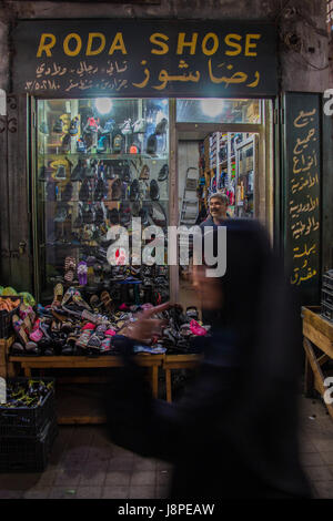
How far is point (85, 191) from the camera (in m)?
6.117
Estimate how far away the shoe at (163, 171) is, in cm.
590.2
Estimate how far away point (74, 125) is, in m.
6.145
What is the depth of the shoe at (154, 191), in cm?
607.4
